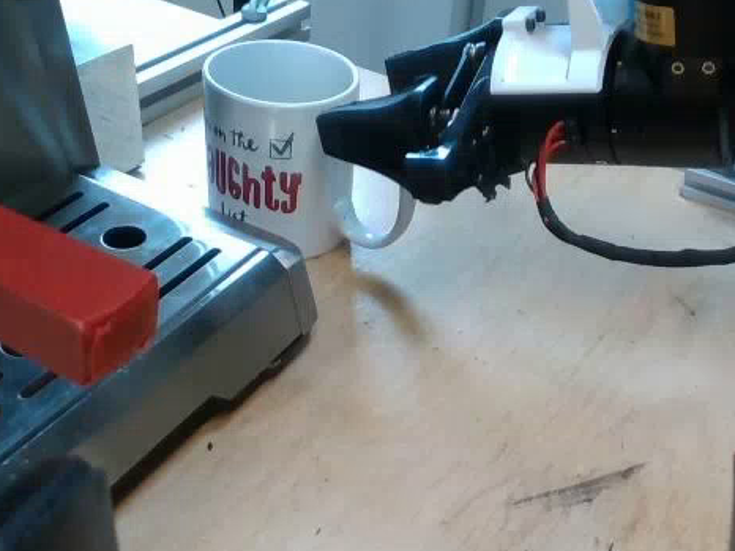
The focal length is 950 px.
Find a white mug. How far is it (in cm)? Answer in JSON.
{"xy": [273, 180], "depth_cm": 49.4}
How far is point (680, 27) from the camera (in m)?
0.364
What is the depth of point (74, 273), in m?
0.181
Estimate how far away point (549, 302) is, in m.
0.518
